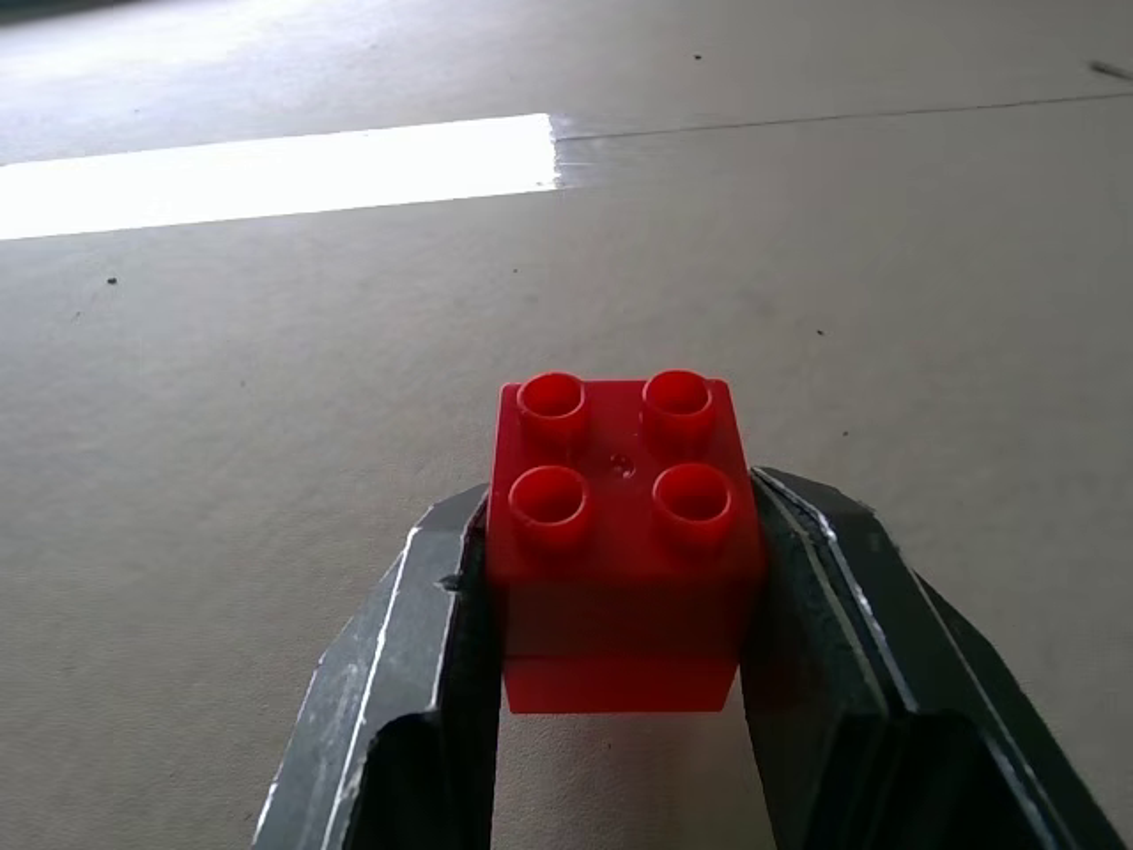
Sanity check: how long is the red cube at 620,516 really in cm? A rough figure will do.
Approx. 4 cm
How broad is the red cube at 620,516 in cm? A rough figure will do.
Approx. 3 cm
